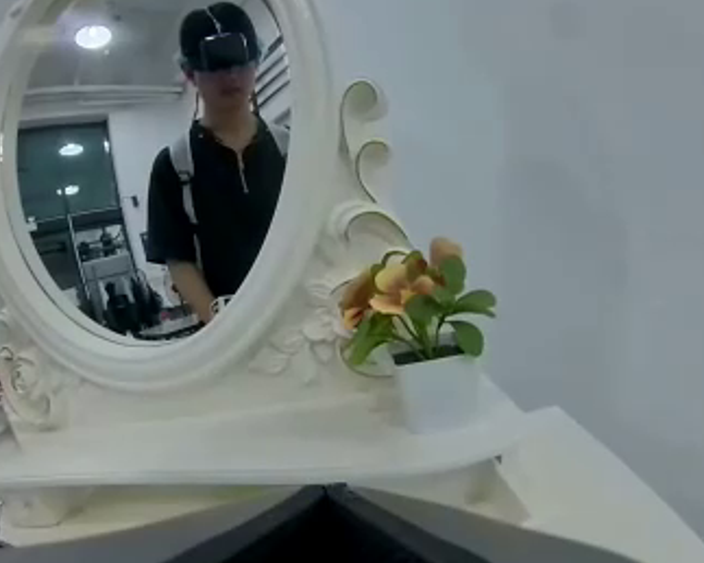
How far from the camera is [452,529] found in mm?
69

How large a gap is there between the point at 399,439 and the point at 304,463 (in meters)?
0.083

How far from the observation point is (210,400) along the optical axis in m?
0.355

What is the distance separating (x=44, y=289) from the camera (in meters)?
0.360

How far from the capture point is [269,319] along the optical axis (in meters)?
0.335

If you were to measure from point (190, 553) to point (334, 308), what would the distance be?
288 mm

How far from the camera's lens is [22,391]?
331 mm

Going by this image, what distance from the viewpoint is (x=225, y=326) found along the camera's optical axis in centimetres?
33.6

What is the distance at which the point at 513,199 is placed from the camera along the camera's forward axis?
486mm

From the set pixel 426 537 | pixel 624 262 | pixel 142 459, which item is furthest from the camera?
pixel 624 262

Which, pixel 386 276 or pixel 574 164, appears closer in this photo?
pixel 386 276

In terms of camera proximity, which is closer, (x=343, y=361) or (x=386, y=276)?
(x=386, y=276)

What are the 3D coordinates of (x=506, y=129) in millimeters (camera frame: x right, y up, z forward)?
(238, 237, 476)

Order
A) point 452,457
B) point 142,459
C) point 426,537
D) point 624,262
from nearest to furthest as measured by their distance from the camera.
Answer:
point 426,537, point 452,457, point 142,459, point 624,262

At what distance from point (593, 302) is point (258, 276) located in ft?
1.480

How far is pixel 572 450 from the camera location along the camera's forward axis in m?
0.297

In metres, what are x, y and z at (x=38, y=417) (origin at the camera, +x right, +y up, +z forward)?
(-0.483, -0.195, 0.351)

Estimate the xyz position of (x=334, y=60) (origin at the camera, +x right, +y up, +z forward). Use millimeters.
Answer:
(-14, 224, 307)

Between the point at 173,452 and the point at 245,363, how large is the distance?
0.411ft

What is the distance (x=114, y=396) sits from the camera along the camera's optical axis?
35.5 centimetres

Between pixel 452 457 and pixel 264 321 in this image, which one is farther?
pixel 264 321

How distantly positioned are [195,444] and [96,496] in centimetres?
23.0

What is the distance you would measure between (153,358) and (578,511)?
467 millimetres
